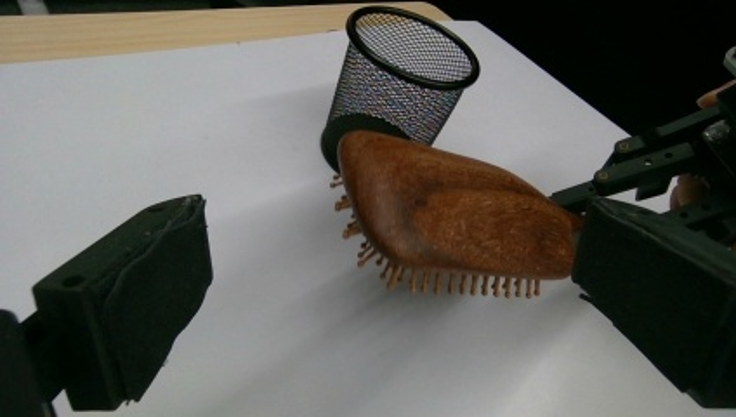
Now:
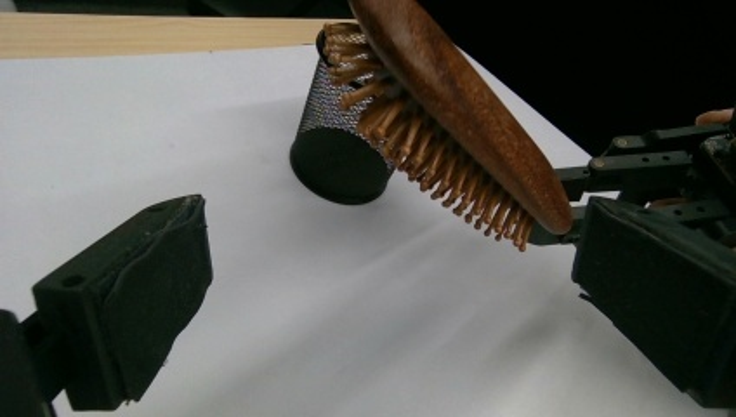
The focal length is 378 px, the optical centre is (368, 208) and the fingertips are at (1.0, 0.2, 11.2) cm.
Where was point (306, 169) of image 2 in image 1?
[337, 155]
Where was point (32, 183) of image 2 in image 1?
[81, 178]
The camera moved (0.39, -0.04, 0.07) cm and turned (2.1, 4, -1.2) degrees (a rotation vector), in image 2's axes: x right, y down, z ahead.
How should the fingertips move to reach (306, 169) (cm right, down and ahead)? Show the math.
In image 1: (337, 155)
Lens distortion: small
Corrected for the turn = (337, 155) rotated by (-2.1, -4, 1.2) degrees = (311, 168)
Shift in x = 311 − 306 = 5 px, too small to triangulate
Depth ≈ 27.9 cm
Right of the camera = (x − centre x) × depth / focal length = (306 − 368) × 27.9 / 378 = -4.6 cm
Down from the camera = (y − centre y) × depth / focal length = (169 − 208) × 27.9 / 378 = -2.9 cm
From the fingertips = (right, down, depth) − fingertips = (-4.6, -2.9, 27.9) − (1.0, 0.2, 11.2) = (-5.6, -3.1, 16.7) cm
Between the fingers? no
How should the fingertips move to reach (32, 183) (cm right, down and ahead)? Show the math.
In image 1: (81, 178)
Lens distortion: small
Corrected for the turn = (81, 178) rotated by (-2.1, -4, 1.2) degrees = (38, 184)
Shift in x = 38 − 32 = 6 px, too small to triangulate
Depth ≈ 21.1 cm
Right of the camera ≈ -19.0 cm
Down from the camera ≈ -1.4 cm
From the fingertips = (right, down, depth) − fingertips = (-19.0, -1.4, 21.1) − (1.0, 0.2, 11.2) = (-20.0, -1.6, 9.9) cm
Between the fingers? no
